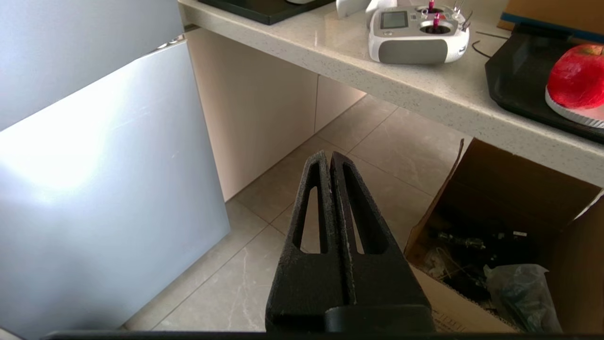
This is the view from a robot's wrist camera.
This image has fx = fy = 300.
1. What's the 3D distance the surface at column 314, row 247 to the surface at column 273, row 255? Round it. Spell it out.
six inches
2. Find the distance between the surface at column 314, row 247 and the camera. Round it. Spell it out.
forty-seven inches
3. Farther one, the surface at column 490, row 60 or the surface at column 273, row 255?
the surface at column 273, row 255
